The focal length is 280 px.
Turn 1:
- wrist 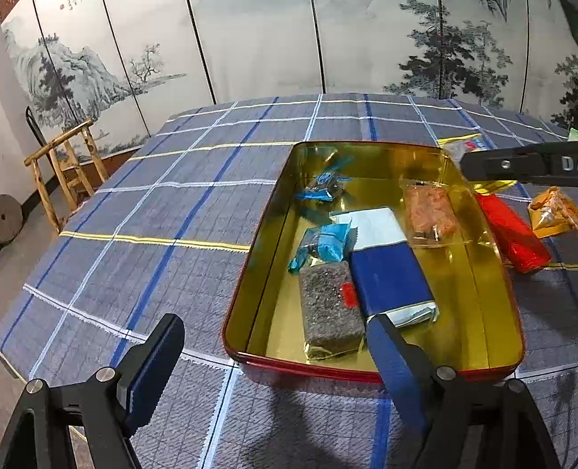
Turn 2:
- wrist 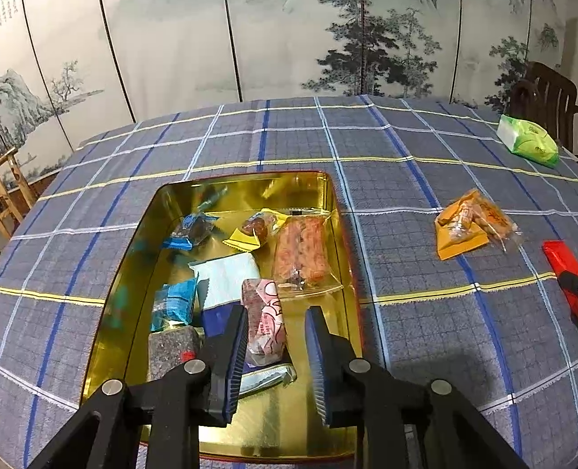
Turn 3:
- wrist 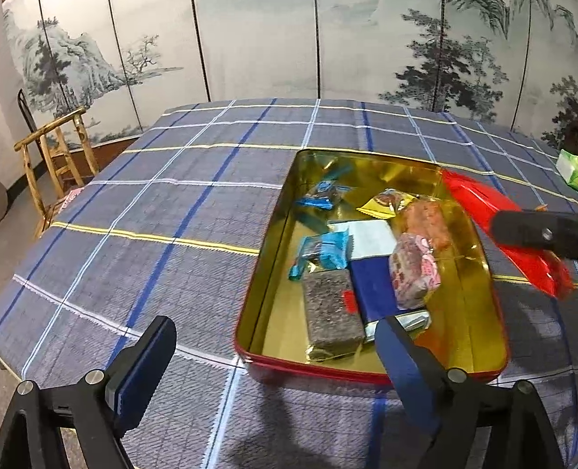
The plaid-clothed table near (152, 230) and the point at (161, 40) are 46.5 inches apart.
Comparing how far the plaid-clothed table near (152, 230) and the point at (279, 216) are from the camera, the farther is the plaid-clothed table near (152, 230).
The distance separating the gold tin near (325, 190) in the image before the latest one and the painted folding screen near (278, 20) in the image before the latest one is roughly 36.2 inches.
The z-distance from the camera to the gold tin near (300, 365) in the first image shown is 5.0 inches.
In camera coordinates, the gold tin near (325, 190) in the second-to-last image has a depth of 10.4 inches.
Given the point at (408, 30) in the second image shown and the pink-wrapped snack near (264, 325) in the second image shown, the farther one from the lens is the point at (408, 30) in the second image shown.
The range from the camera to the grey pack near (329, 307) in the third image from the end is 6.6 inches.
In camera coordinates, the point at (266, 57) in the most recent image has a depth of 38.2 inches.
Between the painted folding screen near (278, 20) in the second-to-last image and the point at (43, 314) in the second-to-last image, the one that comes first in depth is the point at (43, 314) in the second-to-last image.
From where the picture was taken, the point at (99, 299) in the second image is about 8.8 inches away.
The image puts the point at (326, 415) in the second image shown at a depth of 2.5 inches.
